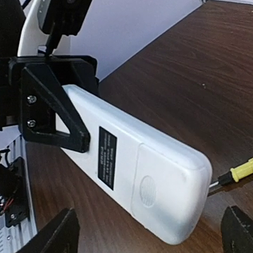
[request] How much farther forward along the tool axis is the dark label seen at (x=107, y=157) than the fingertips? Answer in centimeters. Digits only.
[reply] 4.5
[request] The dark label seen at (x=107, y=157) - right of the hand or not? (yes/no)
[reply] No
